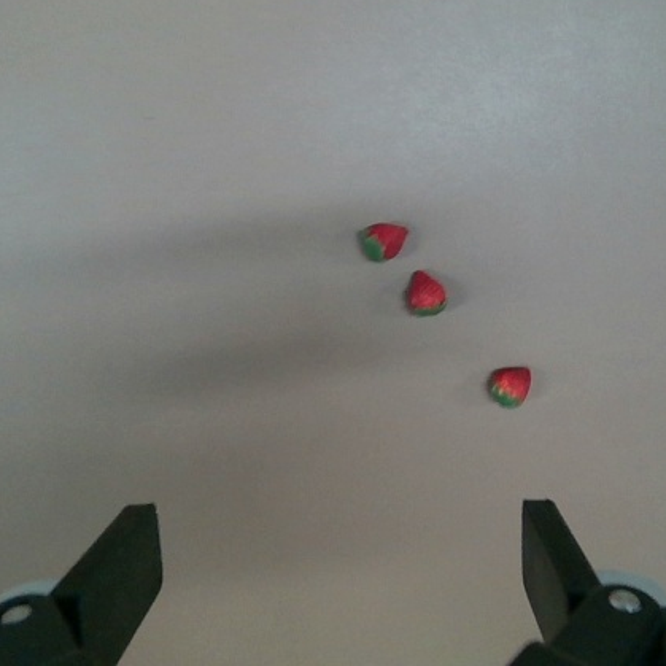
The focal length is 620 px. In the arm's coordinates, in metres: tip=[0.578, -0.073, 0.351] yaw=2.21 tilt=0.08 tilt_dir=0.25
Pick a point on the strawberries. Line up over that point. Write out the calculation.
Strawberries: pixel (511, 385)
Spot straight below the gripper: (378, 275)
Error right in the picture ≈ 0.109 m
Error up in the picture ≈ -0.091 m
Picture right, in the arm's axes = (cos(yaw), sin(yaw)) = (cos(2.21), sin(2.21)) = (-0.597, 0.803)
Picture up, in the arm's axes = (-sin(yaw), cos(yaw)) = (-0.803, -0.597)
Move = error right × picture right + error up × picture up = 0.109 × (-0.597, 0.803) + (-0.091) × (-0.803, -0.597) = (0.008, 0.142) m
Goal = tip + move = (0.578, -0.073) + (0.008, 0.142) = (0.586, 0.069) m
Distance to move = √(0.008² + 0.142²) = 0.142 m
Lined up to begin with (within 0.02 m)? 0.142 ≥ 0.02, so no
